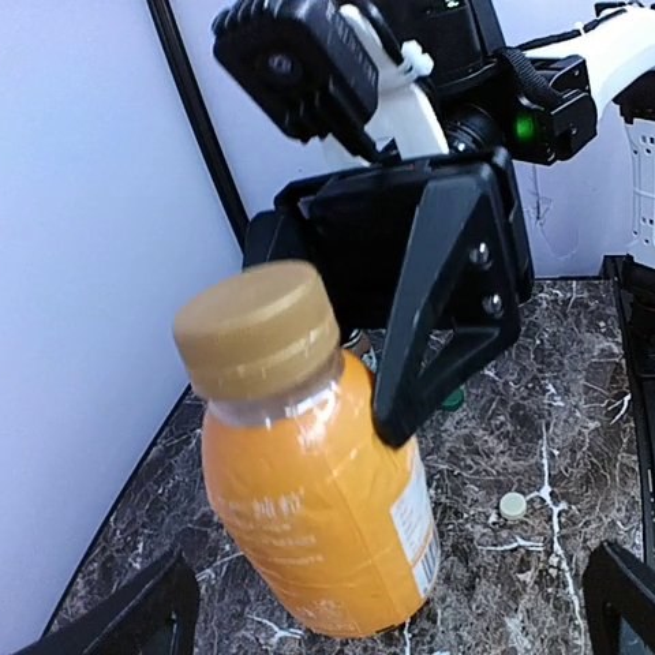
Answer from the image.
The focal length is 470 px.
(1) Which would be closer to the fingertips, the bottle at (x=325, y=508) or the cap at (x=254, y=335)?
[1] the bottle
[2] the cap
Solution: 1
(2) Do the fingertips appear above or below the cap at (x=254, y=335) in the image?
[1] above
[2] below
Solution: 2
